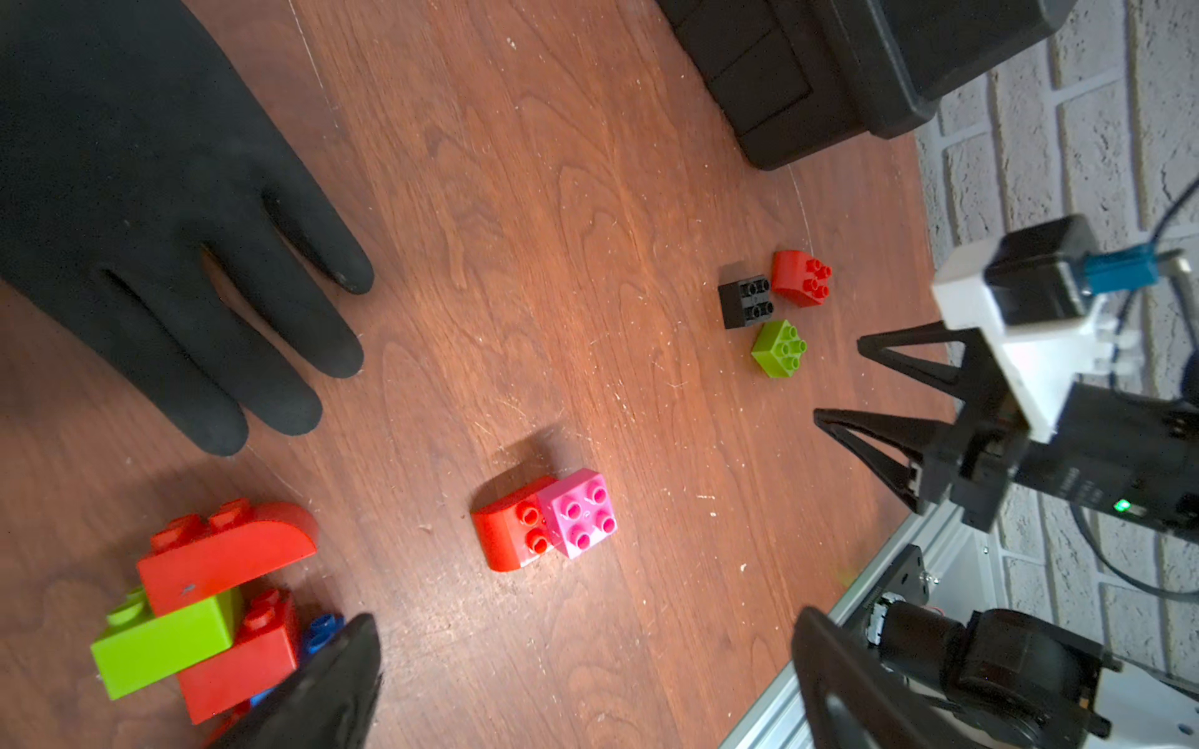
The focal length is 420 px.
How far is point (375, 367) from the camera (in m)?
0.20
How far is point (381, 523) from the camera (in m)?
0.20
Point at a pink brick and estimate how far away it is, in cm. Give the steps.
Pixel: (576, 503)
Edge pixels: (561, 480), (594, 543)
Apparent span = sqrt((594 - 561)^2 + (543 - 480)^2) = 71 px
Real span: about 3.6 cm
Distance = focal length * real span / apparent span = 420 * 3.6 / 71 = 21.3 cm
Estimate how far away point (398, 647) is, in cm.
20.8
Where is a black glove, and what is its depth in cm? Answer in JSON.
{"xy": [152, 167], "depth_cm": 14.5}
